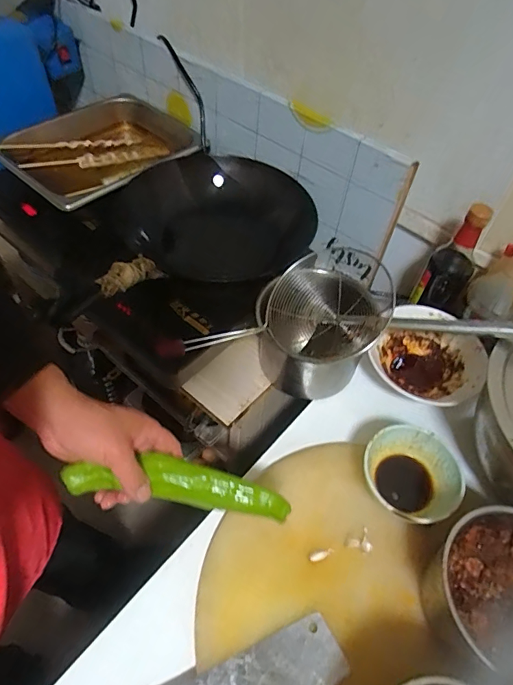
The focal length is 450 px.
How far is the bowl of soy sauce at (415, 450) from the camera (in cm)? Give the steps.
Opposite edges: (363, 475), (463, 475)
Real size ≈ 12.4 cm
Size in pixels = 463 − 363 = 100 px
Distance from the camera = focal length × real size ÷ size in pixels = 450 × 12.4 ÷ 100 = 55.8 cm
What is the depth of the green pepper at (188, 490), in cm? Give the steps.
Opposite edges: (60, 471), (286, 500)
Real size ≈ 24.1 cm
Size in pixels = √((286 − 60)² + (500 − 471)²) = 228 px
Distance from the camera = focal length × real size ÷ size in pixels = 450 × 24.1 ÷ 228 = 47.6 cm
